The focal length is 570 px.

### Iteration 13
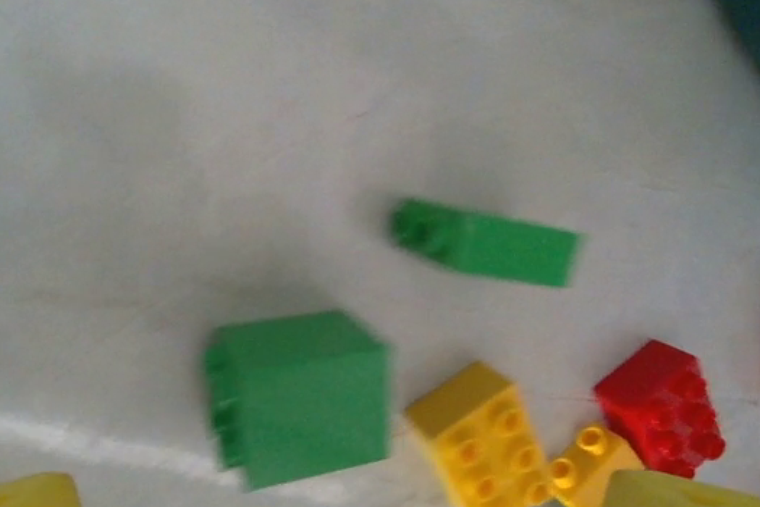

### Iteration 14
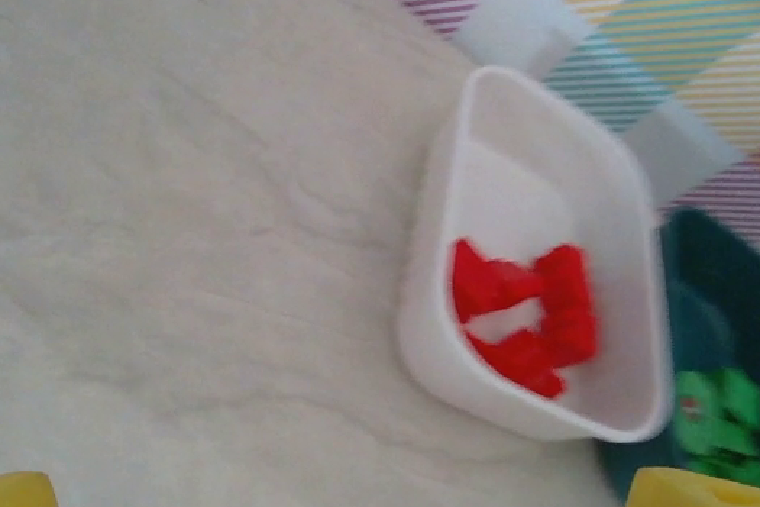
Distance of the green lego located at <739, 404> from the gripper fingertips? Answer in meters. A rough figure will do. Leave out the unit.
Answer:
0.42
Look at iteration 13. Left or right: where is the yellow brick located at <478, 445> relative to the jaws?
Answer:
right
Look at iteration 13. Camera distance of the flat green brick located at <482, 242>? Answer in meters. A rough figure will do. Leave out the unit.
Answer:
0.14
